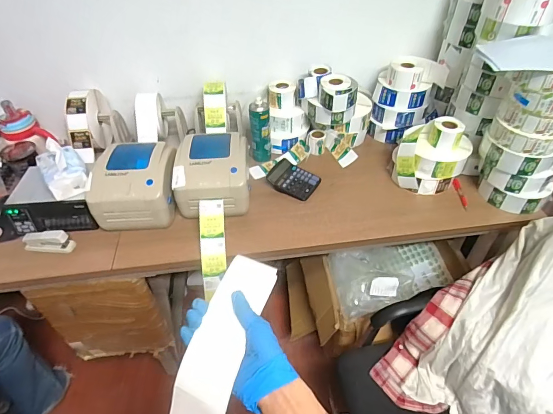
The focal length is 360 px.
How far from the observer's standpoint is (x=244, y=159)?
3.300 ft

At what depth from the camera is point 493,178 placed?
3.423 feet

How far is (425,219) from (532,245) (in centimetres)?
26.5

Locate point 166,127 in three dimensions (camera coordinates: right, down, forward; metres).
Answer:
(-0.397, -0.288, 1.321)

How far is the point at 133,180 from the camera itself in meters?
0.962

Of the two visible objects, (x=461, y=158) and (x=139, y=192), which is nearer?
(x=139, y=192)

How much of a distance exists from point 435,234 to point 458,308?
0.207 meters

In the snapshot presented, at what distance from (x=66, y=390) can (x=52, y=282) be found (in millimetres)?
750

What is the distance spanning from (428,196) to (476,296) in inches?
12.56

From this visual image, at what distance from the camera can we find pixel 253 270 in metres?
0.526

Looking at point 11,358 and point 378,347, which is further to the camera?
point 11,358

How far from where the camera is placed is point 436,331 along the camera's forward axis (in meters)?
0.968

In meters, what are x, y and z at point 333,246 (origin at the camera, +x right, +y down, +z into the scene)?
(0.159, 0.110, 1.008)

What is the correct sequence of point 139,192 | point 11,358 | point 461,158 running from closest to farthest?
point 139,192
point 461,158
point 11,358

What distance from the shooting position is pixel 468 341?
92.2 cm

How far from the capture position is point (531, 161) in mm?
951

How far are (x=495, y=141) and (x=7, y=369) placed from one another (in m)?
1.635

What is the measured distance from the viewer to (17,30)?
3.977 feet

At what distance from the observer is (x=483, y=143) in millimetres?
1056

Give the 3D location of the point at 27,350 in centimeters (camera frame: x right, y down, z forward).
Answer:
(-85.0, 49.2, 125.9)

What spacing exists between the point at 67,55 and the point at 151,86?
29.6 cm

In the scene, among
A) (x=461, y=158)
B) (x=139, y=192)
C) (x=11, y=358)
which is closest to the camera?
(x=139, y=192)

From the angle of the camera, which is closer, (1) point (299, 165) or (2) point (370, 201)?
(2) point (370, 201)
